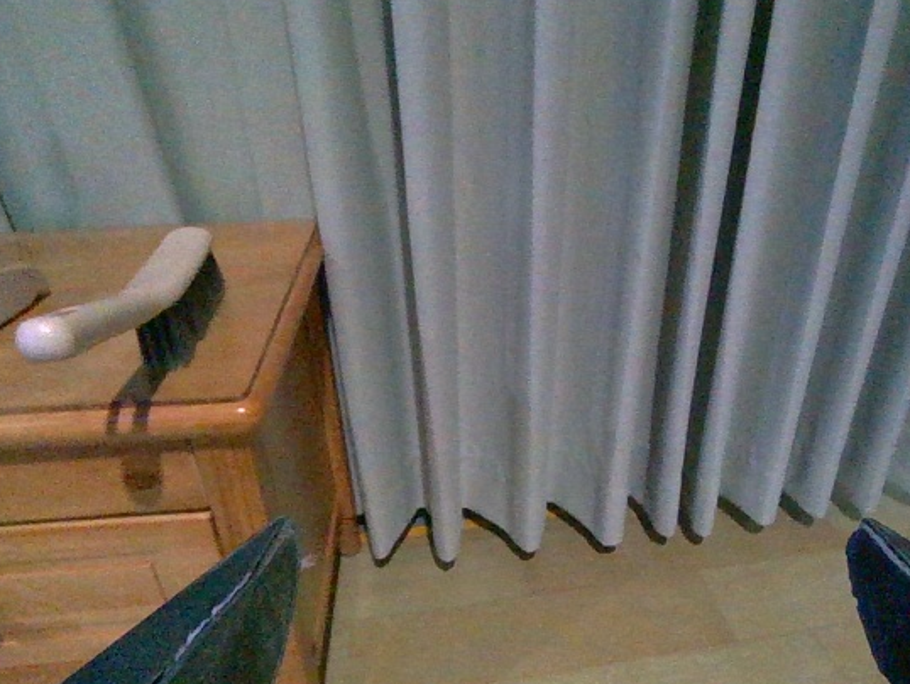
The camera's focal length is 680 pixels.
[request] Which way must you shift to be aligned with the brush at (134, 308): left or right?
[reply] Pretty sure it's left.
[request] Looking at this photo, what's the depth of the brush at (134, 308)? Use cm.
[reply] I'd say 41.6 centimetres.
